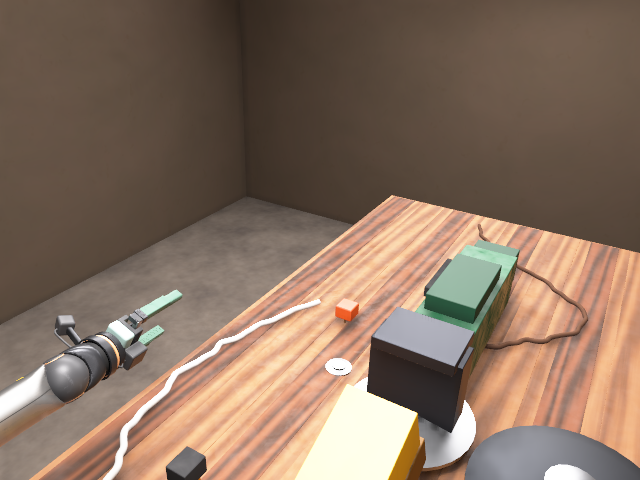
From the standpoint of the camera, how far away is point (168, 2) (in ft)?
9.870

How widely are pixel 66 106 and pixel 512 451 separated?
2.477m

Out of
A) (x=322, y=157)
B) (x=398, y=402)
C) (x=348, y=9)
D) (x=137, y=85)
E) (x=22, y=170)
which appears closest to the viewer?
(x=398, y=402)

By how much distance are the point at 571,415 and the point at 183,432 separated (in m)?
0.788

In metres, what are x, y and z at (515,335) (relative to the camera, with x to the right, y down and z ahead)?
(0.490, 0.239, 1.379)

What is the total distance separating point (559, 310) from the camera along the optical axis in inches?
58.60

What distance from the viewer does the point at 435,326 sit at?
1.055m

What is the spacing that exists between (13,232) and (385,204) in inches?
68.45

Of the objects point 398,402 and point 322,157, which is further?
point 322,157

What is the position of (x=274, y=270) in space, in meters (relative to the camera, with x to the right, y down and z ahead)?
(-0.260, 0.174, 3.142)

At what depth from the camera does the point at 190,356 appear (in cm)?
127.5

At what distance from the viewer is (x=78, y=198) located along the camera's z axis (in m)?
2.821

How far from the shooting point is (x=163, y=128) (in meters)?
3.211

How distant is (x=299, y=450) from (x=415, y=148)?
2500 millimetres

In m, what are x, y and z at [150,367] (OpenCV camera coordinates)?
(-0.732, 0.550, 2.375)

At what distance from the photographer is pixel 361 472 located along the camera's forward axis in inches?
27.83

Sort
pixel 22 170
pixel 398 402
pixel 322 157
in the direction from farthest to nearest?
pixel 322 157 > pixel 22 170 > pixel 398 402

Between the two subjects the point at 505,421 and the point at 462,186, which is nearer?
the point at 505,421

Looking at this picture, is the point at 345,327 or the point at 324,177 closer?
the point at 345,327

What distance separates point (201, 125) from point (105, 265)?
1057 millimetres

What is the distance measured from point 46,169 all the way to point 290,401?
2.040 m

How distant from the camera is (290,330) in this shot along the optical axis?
4.500 ft

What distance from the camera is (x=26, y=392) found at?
70.2cm
